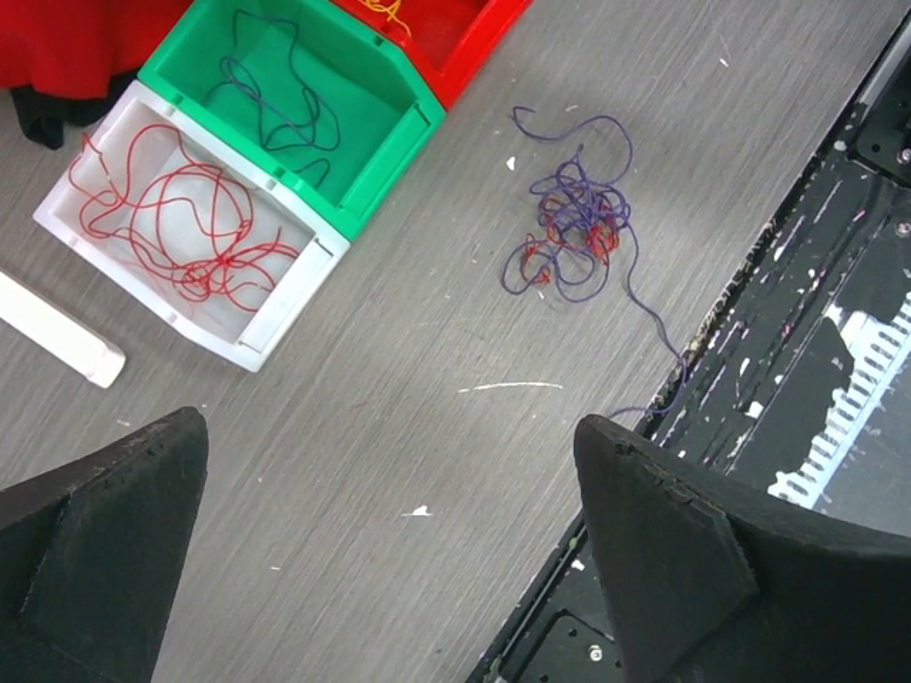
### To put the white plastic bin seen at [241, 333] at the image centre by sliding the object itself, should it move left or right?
right

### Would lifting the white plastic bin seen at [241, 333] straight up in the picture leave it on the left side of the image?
yes

